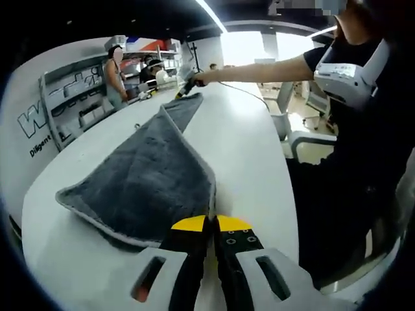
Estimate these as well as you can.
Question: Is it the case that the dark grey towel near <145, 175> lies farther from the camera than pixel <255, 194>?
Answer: yes

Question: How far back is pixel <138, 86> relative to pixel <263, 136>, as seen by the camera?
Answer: 70.0 inches

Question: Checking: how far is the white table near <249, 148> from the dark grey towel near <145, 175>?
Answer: 6.8 inches

